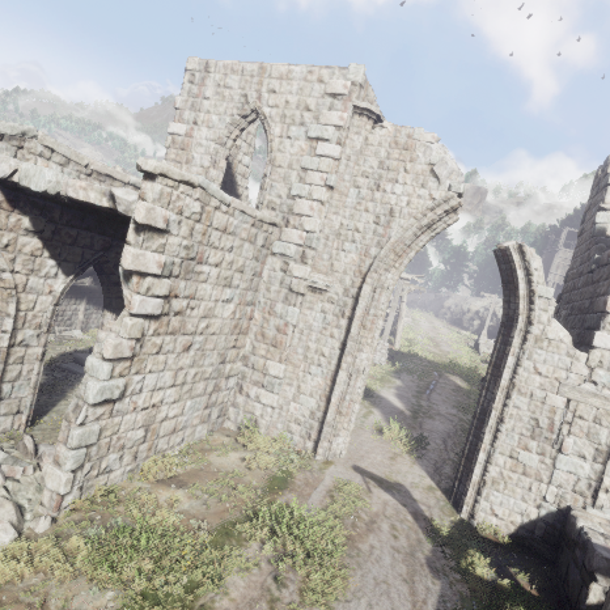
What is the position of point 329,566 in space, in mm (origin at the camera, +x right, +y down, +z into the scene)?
(436, 4710, 7478)

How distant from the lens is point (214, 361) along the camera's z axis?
10.9 metres

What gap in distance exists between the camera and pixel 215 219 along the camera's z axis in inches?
372

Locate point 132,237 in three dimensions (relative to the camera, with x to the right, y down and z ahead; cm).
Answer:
(-318, -124, 778)

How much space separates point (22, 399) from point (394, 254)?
32.0ft

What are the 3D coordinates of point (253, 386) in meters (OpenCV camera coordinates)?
(-1.49, 2.36, 12.06)

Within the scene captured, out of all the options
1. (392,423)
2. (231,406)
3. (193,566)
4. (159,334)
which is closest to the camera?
(193,566)

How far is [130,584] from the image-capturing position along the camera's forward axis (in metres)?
6.34

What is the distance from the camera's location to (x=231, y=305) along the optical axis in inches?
432

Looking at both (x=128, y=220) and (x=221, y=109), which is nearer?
(x=128, y=220)

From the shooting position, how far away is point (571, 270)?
47.1 feet

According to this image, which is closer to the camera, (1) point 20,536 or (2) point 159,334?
(1) point 20,536

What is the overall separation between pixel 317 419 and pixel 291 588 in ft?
16.6

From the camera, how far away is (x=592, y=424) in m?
9.40

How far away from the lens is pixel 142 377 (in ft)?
28.4

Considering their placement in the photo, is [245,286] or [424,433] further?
[424,433]

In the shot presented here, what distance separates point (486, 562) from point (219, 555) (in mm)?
5562

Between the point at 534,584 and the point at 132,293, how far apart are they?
32.6ft

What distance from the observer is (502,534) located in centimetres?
997

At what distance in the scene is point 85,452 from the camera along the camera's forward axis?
768cm

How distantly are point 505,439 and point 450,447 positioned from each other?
4234mm

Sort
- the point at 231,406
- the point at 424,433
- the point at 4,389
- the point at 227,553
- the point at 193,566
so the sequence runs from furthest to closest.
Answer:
the point at 424,433
the point at 231,406
the point at 4,389
the point at 227,553
the point at 193,566

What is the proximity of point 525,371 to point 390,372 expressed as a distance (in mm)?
12024
